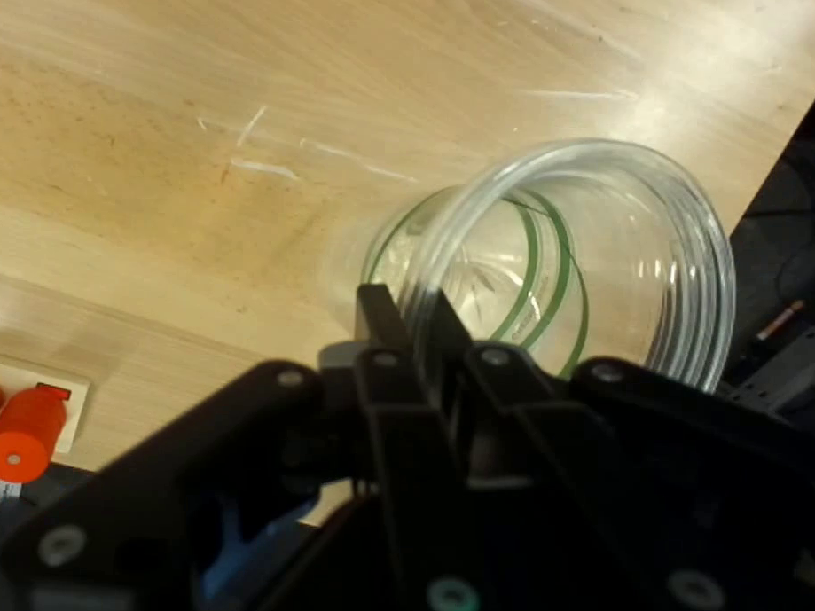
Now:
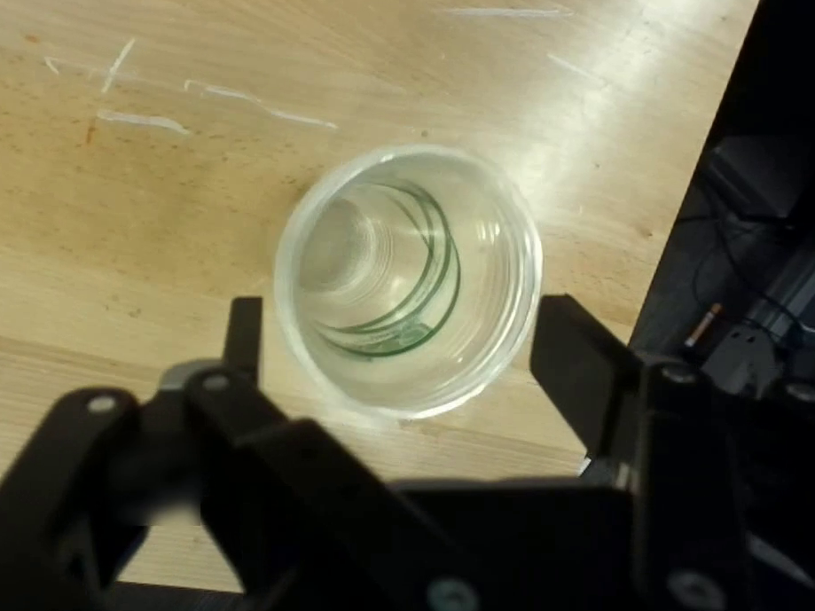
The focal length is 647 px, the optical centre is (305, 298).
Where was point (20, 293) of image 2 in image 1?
[161, 288]
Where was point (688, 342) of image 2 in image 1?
[760, 336]
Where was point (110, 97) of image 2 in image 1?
[242, 149]
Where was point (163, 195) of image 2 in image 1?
[273, 225]
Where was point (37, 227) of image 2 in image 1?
[178, 241]
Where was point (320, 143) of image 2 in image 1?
[402, 193]
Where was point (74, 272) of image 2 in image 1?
[200, 276]
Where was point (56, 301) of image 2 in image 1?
[185, 296]
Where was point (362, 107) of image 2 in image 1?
[440, 167]
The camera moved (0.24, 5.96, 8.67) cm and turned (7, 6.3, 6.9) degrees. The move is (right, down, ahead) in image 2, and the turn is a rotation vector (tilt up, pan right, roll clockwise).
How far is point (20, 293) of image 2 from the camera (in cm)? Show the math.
Same point in image 1: (161, 288)
Lens distortion: small
Corrected for the turn = (161, 288) rotated by (-7, -6.3, -6.9) degrees = (88, 391)
Disparity in y = 391 - 293 = 98 px
Pixels from centre = 391 - 298 = 93 px
Depth = (focal length · move down - pixels from centre · move ahead) / disparity = (647 · 5.96 - 93 · 8.67) / 98 = (3856.12 - 806.31) / 98 = 3049.81 / 98 = 31.1 cm
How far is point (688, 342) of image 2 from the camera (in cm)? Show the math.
Same point in image 1: (760, 336)
Lens distortion: small
Corrected for the turn = (760, 336) rotated by (-7, -6.3, -6.9) degrees = (670, 363)
Disparity in y = 363 - 342 = 21 px
Pixels from centre = 363 - 298 = 65 px
Depth = (focal length · move down - pixels from centre · move ahead) / disparity = (647 · 5.96 - 65 · 8.67) / 21 = (3856.12 - 563.55) / 21 = 3292.57 / 21 = 156.8 cm
